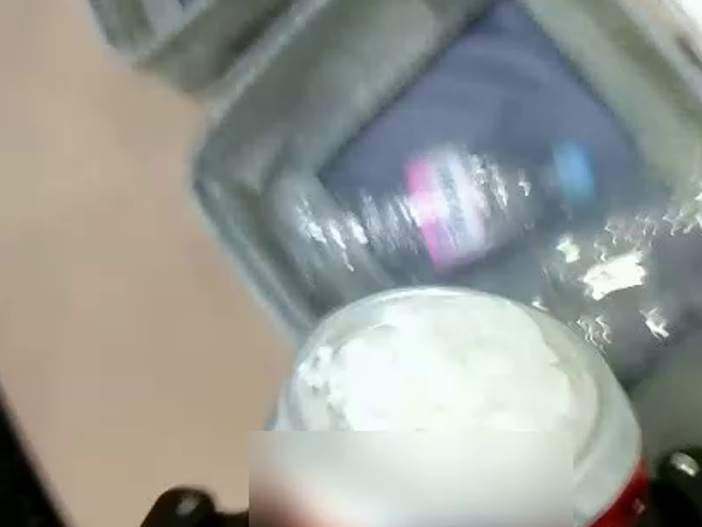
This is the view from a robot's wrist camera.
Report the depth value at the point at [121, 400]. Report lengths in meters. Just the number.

0.451

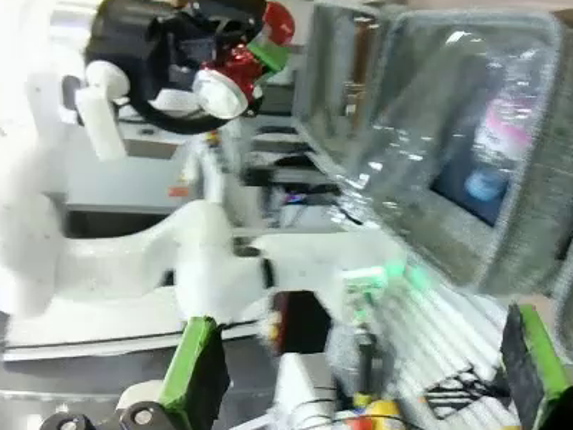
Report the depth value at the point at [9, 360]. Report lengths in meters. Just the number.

3.539

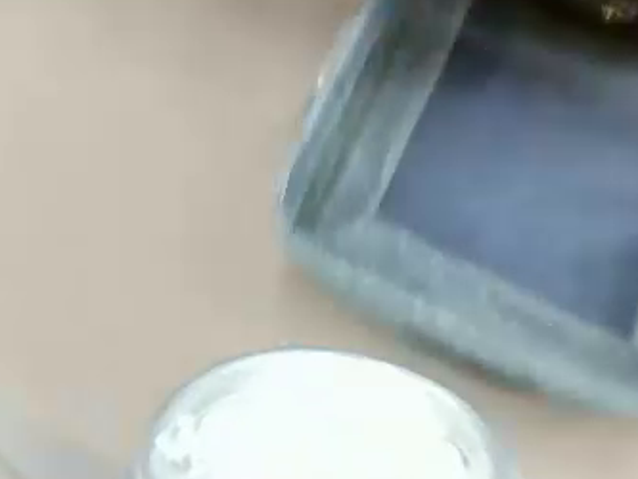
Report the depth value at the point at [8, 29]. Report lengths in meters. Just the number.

0.441

